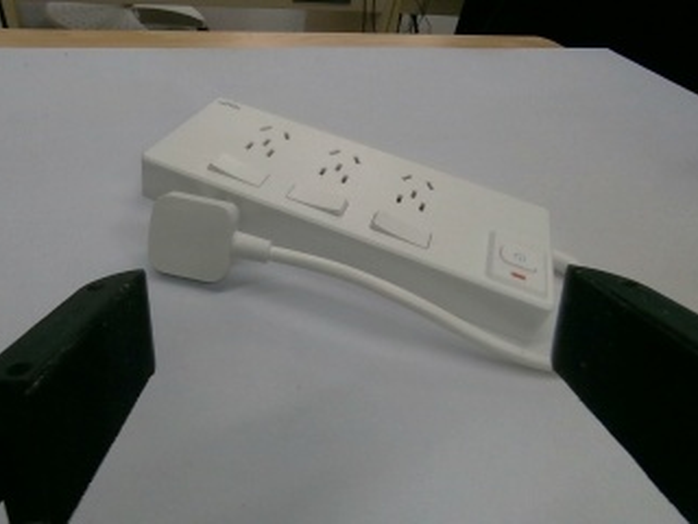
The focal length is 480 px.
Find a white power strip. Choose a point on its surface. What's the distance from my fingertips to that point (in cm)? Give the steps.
Where the fingertips would meet: pixel (343, 293), depth ~ 11.4 cm
White power strip: pixel (345, 204), depth ~ 23.7 cm
Ahead = object depth - fingertip depth = 23.7 - 11.4 = 12.3 cm
Right of the fingertips ~ 1.1 cm
Down from the fingertips ~ -3.7 cm
Total distance = sqrt(ahead**2 + right**2 + down**2) = sqrt(12.3**2 + 1.1**2 + (-3.7)**2) = 12.9 cm
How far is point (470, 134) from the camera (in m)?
0.382
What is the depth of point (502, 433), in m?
0.186
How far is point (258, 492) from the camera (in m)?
0.155
